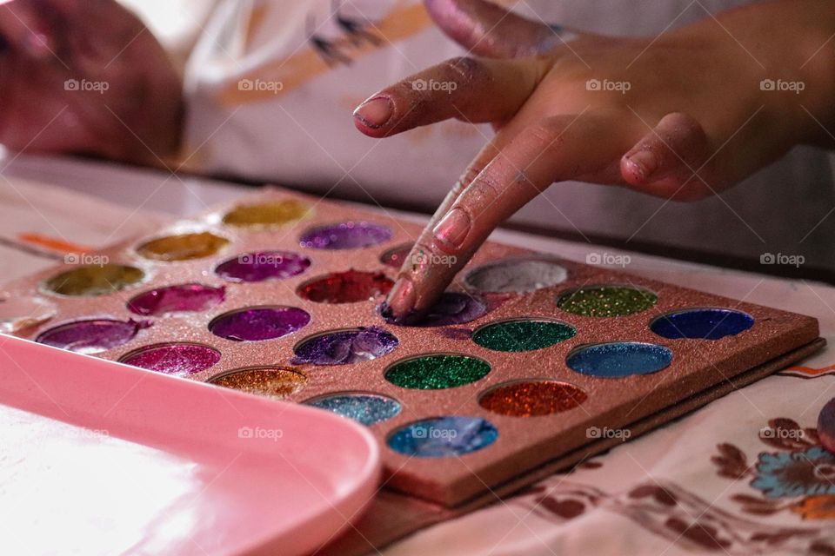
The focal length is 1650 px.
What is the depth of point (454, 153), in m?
0.53
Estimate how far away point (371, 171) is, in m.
0.55
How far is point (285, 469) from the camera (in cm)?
34.1
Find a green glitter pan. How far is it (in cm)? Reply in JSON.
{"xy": [437, 372], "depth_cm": 38.4}
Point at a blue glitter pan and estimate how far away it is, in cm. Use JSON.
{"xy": [619, 359], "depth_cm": 38.4}
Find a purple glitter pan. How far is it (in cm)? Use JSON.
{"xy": [92, 334], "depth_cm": 42.4}
